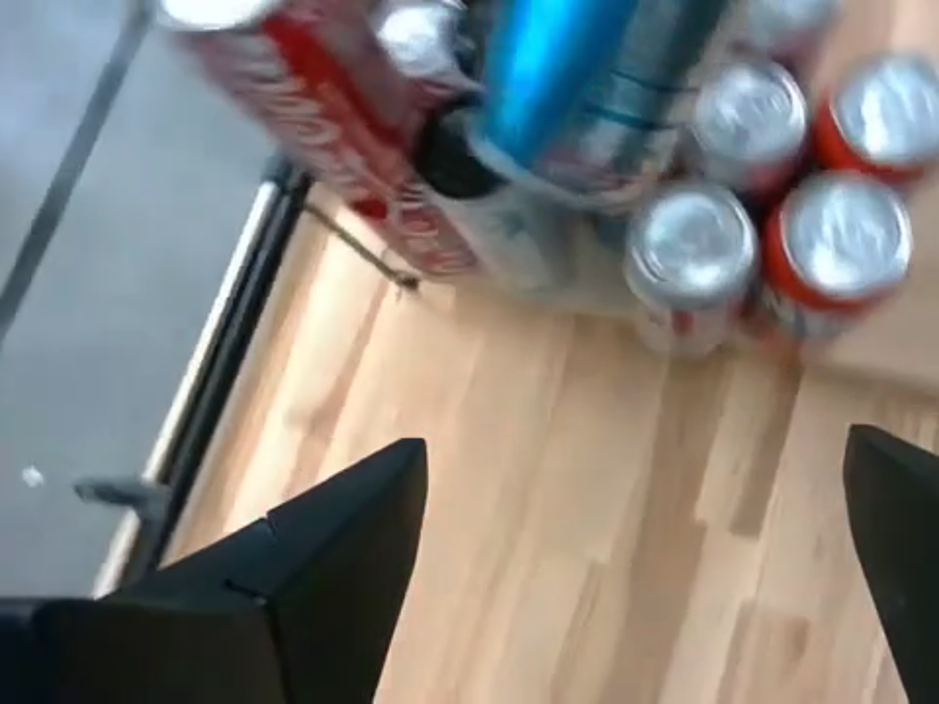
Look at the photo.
> Excluding the object nearer the left edge of the view, which one remains, the red can at column 889, row 118 or the blue can at column 597, row 61?
The red can.
> If you sort the red can at column 889, row 118 and the blue can at column 597, row 61 by negative x ascending, which is at index 0, the red can at column 889, row 118 or the blue can at column 597, row 61?
The red can.
